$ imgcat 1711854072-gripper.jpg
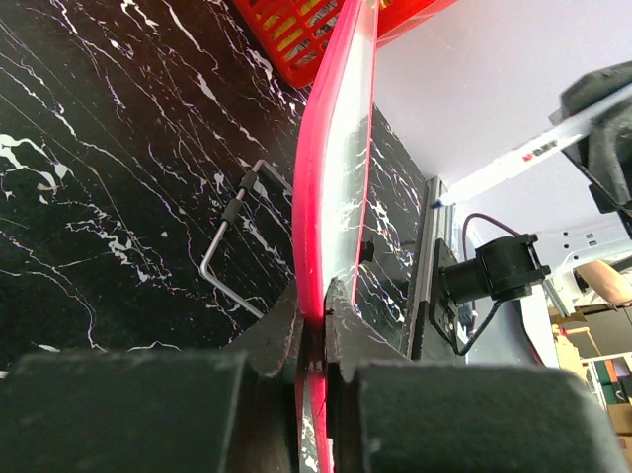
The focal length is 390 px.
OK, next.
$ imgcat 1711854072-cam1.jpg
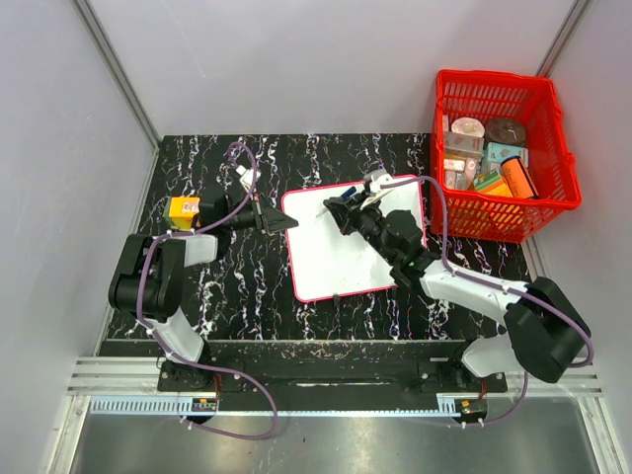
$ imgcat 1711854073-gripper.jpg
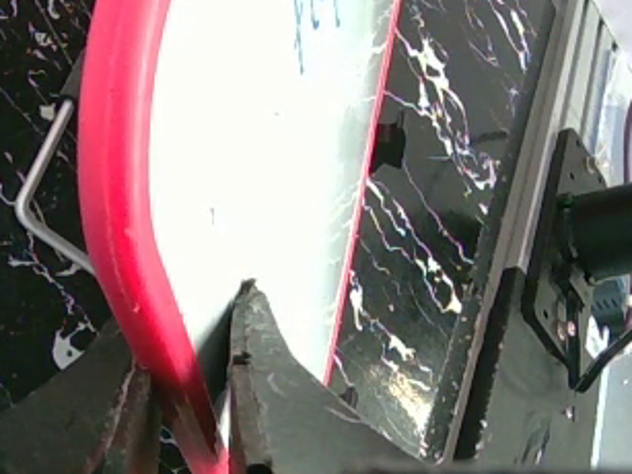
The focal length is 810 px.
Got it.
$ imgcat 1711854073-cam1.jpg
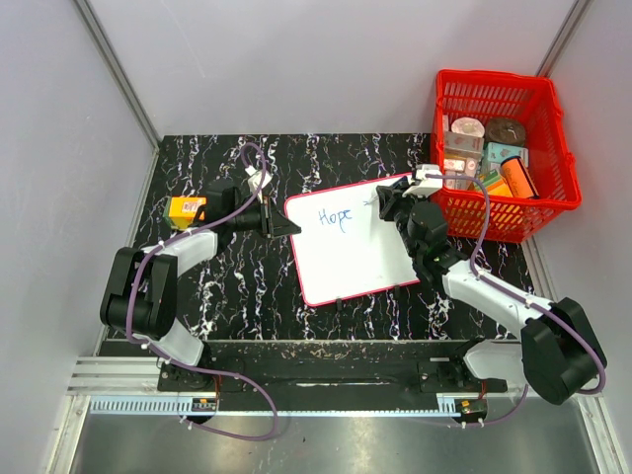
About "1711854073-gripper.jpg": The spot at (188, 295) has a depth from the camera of 11.0 cm.
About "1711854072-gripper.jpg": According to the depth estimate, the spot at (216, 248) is 30.7 cm from the camera.
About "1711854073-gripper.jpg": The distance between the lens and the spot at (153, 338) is 9.7 cm.
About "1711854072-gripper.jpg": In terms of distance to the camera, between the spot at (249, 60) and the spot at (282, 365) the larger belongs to the spot at (249, 60).
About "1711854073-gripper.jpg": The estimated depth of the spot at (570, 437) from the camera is 55.3 cm.
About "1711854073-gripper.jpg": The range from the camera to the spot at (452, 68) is 55.7 cm.
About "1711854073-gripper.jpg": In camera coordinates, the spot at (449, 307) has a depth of 48.3 cm.
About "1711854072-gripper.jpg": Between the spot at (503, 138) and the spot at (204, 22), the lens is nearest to the spot at (204, 22).
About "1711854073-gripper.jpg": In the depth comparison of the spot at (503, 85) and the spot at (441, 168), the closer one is the spot at (441, 168).
